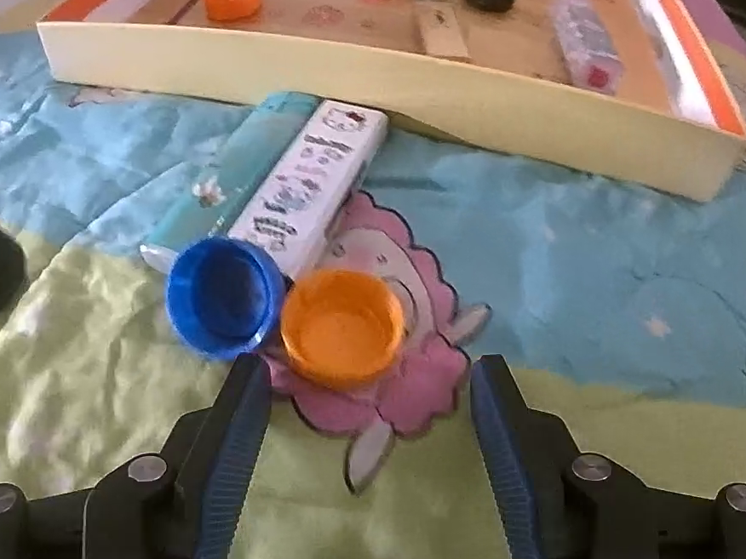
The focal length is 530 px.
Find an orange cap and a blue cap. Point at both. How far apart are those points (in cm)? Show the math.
Orange cap: pixel (342, 326), depth ≈ 13.3 cm
Blue cap: pixel (222, 296), depth ≈ 13.2 cm
Difference across the image ≈ 3.2 cm
Depth difference = 13.3 - 13.2 = 0.1 cm
Straight-line distance = √(difference across the image² + depth difference²) = √(3.2² + 0.1²) = 3.2 cm
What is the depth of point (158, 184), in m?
0.171
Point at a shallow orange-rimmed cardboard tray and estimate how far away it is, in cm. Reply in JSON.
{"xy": [384, 72], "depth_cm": 17.4}
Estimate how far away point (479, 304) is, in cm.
14.4
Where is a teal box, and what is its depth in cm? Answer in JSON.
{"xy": [238, 167], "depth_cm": 16.3}
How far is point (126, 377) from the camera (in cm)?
12.4
